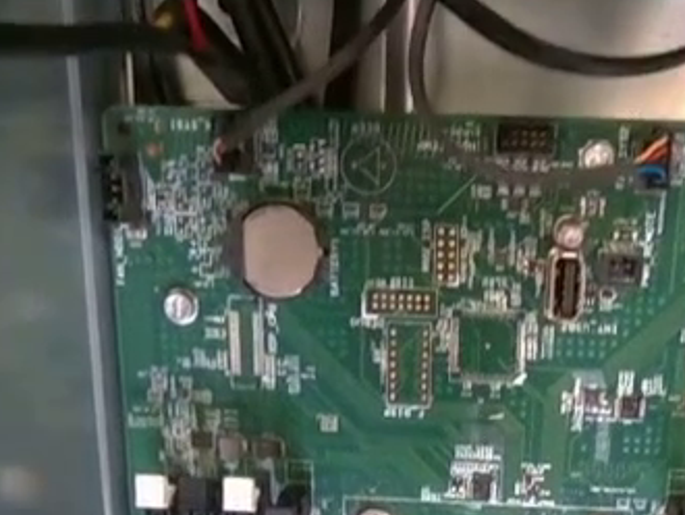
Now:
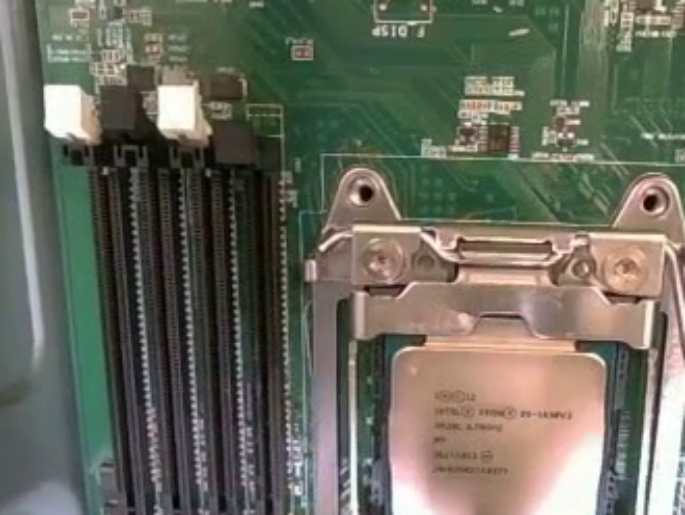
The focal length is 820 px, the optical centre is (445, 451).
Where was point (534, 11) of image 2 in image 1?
[508, 402]
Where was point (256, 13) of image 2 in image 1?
[293, 397]
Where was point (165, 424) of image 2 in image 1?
out of view
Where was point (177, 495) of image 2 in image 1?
out of view
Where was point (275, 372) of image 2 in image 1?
out of view
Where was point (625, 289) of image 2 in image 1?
out of view
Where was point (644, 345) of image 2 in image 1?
out of view
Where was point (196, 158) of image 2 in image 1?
out of view
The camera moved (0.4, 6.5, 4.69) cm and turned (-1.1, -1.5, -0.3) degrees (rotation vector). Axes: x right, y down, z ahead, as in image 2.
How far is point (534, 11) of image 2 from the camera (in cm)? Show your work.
Same point in image 1: (508, 402)
Lens distortion: small
Without the rotation = (508, 402) rotated by (1.1, 1.5, 0.3) degrees = (530, 386)
Shift in y = 386 - 11 = 375 px
Pixels from centre = 386 - 451 = -65 px
Depth = (focal length * move down - pixels from centre * move ahead) / shift = (820 * 6.5 - (-65) * 4.69) / 375 = (5330 - (-304.85)) / 375 = 5634.85 / 375 = 15.0 cm
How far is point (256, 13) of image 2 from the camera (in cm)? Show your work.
Same point in image 1: (293, 397)
Lens distortion: small
Without the rotation = (293, 397) rotated by (1.1, 1.5, 0.3) degrees = (315, 381)
Shift in y = 381 - 13 = 368 px
Pixels from centre = 381 - 451 = -70 px
Depth = (focal length * move down - pixels from centre * move ahead) / shift = (820 * 6.5 - (-70) * 4.69) / 368 = (5330 - (-328.3)) / 368 = 5658.3 / 368 = 15.4 cm
